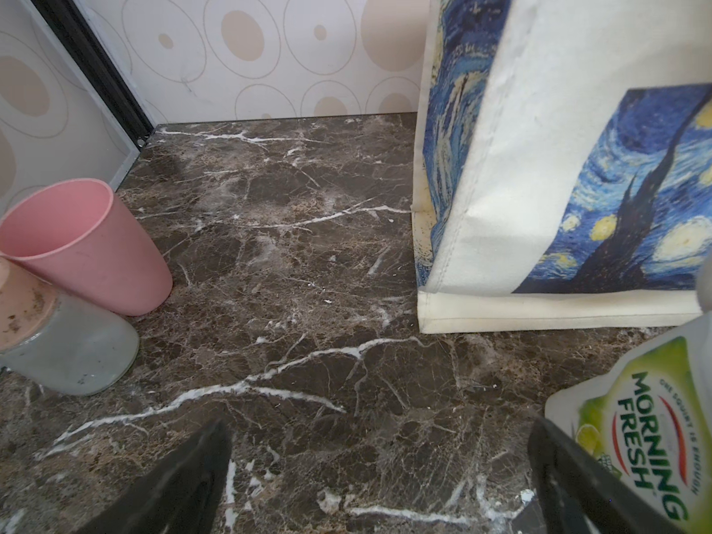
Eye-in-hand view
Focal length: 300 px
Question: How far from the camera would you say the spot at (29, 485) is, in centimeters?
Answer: 23.9 cm

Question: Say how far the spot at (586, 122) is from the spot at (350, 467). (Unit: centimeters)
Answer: 24.2 cm

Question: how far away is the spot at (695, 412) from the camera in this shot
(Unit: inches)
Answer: 4.2 in

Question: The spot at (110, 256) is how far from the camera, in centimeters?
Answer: 24.8 cm

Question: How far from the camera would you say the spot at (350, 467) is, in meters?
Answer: 0.221 m

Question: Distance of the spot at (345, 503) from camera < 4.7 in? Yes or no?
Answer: no

